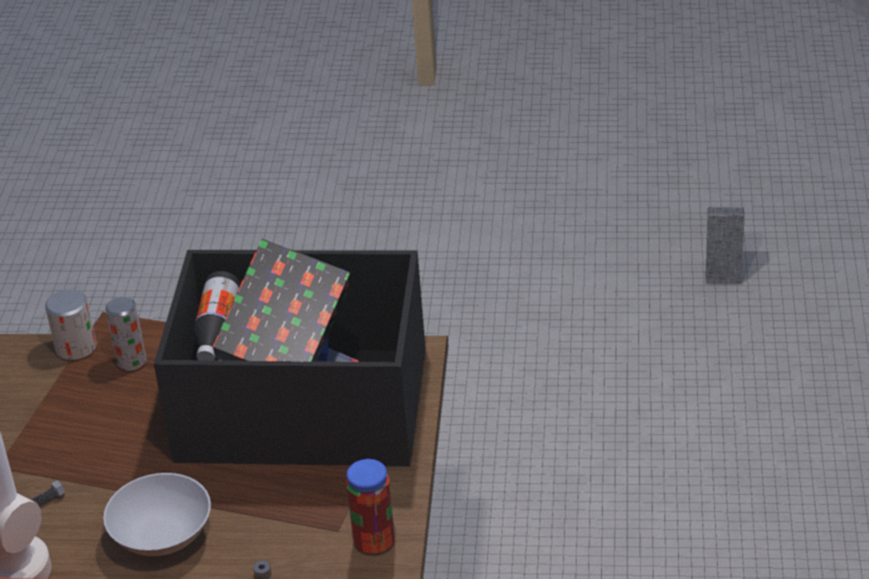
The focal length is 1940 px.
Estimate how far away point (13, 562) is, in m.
3.017
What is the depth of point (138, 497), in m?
3.152
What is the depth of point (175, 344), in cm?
321.5
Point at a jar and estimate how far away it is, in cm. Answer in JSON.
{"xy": [370, 506], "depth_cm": 299.0}
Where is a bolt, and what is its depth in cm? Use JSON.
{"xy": [50, 493], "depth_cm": 318.9}
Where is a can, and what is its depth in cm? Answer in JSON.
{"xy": [71, 324], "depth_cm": 341.8}
